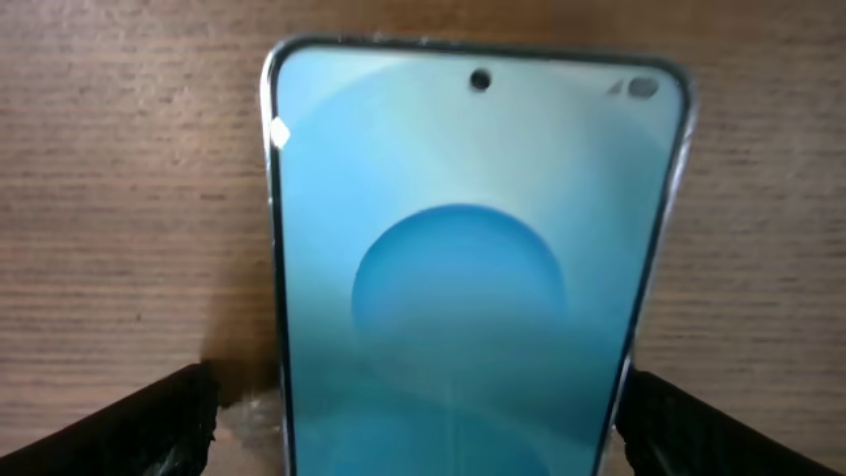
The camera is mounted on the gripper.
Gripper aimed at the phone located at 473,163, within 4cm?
No.
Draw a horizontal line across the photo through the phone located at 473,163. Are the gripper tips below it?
Yes.
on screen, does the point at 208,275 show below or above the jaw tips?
Above.
